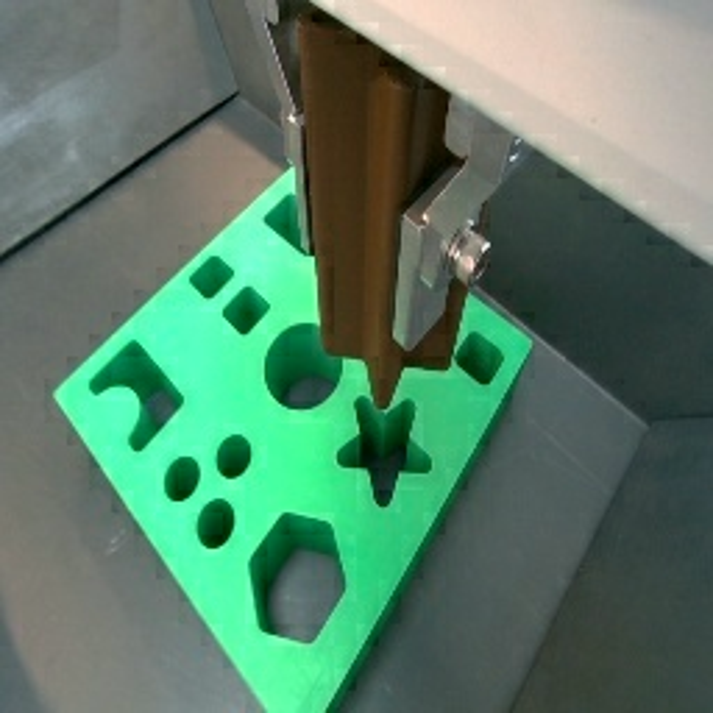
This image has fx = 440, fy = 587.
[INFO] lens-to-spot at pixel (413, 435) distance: 265 millimeters
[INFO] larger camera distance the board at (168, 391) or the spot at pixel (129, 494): The board at (168, 391)
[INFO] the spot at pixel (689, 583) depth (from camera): 225 millimeters
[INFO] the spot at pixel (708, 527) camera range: 237 millimeters
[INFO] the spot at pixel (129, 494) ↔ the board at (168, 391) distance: 71 millimeters
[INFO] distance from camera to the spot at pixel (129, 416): 276 millimeters
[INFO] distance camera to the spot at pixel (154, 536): 242 millimeters
